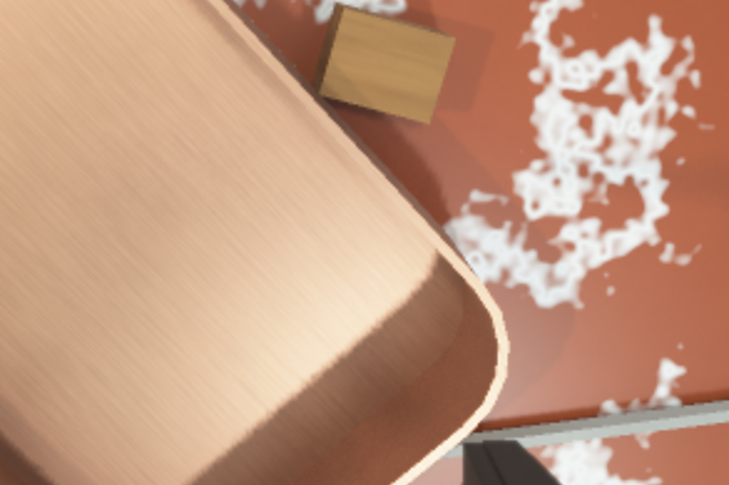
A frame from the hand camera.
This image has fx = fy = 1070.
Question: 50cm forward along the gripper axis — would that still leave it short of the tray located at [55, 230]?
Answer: no

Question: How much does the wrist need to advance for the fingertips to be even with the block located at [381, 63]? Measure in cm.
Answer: 19.6

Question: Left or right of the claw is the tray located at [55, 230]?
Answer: left

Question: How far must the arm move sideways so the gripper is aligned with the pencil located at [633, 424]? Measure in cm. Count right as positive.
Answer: +14.7

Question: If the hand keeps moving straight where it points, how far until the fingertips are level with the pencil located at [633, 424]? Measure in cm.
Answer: 21.6

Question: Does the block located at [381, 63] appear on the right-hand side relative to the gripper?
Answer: yes

